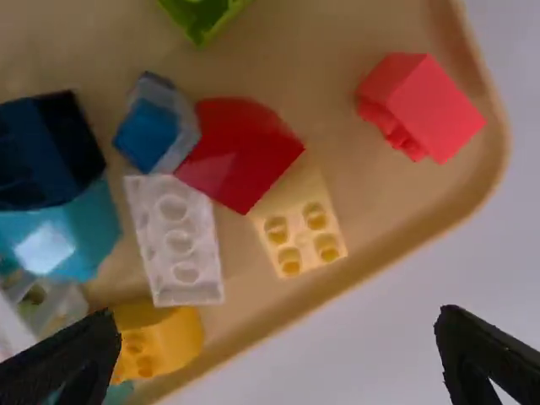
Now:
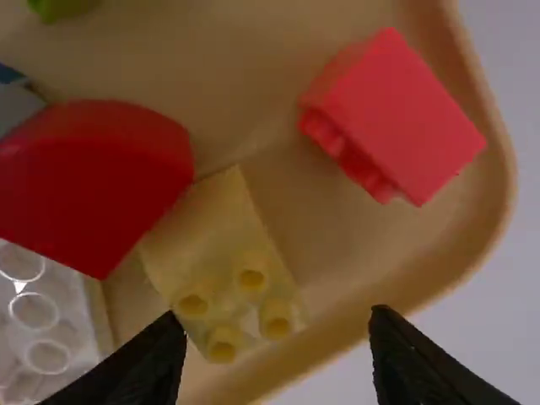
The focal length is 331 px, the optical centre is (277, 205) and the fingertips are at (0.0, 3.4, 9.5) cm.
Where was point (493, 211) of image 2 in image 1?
[492, 168]
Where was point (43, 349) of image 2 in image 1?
[183, 268]
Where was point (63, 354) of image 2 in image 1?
[196, 271]
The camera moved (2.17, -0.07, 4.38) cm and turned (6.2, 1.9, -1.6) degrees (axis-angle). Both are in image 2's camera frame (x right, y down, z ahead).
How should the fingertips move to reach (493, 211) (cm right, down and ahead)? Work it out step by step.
Same point in image 1: (492, 168)
Lens distortion: small, but the parallax is too slight for a reliable depth
Depth ≈ 10.4 cm
Right of the camera = (x - centre x) * depth / focal length = (493 - 277) * 10.4 / 331 = 6.8 cm
Down from the camera = (y - centre y) * depth / focal length = (211 - 205) * 10.4 / 331 = 0.2 cm
From the fingertips = (right, down, depth) - fingertips = (6.8, 0.2, 10.4) - (0.0, 3.4, 9.5) = (6.8, -3.2, 0.9) cm
Is that point where the fingertips would close? no
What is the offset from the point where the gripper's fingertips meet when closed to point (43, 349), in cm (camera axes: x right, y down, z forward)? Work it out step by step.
Same point in image 1: (183, 268)
Lens distortion: small
With the camera's turn undone = (183, 268) rotated by (-6.2, -1.9, 1.6) degrees = (166, 304)
Shift in x = 166 - 43 = 123 px
Pixels from centre = 166 - 277 = -111 px
Depth = (focal length * move right - pixels from centre * move ahead) / shift = (331 * 2.17 - (-111) * 4.38) / 123 = (718.27 - (-486.18)) / 123 = 1204.45 / 123 = 9.8 cm
Right of the camera = (x - centre x) * depth / focal length = (43 - 277) * 9.8 / 331 = -6.9 cm
Down from the camera = (y - centre y) * depth / focal length = (349 - 205) * 9.8 / 331 = 4.3 cm
From the fingertips = (right, down, depth) - fingertips = (-6.9, 4.3, 9.8) - (0.0, 3.4, 9.5) = (-6.9, 0.9, 0.3) cm
Is that point where the fingertips would close? no
